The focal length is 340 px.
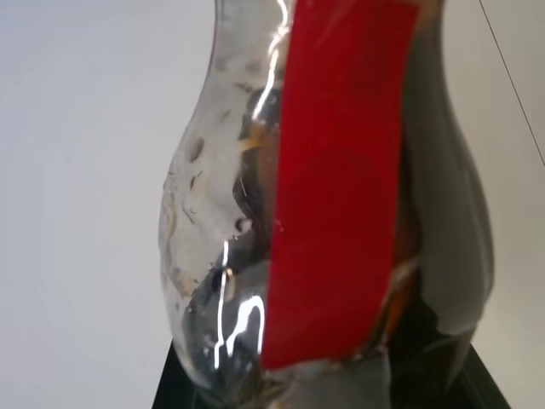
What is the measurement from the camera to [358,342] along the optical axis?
62 mm

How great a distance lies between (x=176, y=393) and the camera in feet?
0.22

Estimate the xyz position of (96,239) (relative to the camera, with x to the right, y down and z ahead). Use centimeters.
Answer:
(-17.0, 3.4, 32.1)

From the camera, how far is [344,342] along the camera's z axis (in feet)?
0.21

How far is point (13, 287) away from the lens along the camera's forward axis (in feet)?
1.05

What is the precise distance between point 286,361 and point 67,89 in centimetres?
36.6

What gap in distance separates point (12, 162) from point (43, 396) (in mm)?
228

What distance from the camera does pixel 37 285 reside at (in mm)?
321

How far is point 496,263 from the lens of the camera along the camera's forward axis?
274mm

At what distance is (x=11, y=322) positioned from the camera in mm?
319

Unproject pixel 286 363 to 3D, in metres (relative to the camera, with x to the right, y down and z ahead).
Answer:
(0.002, 0.027, 0.057)

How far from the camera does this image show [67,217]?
324mm

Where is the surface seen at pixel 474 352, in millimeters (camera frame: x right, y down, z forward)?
(44, 32, 72)

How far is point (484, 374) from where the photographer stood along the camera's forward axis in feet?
0.22

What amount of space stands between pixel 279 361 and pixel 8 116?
39.6 centimetres
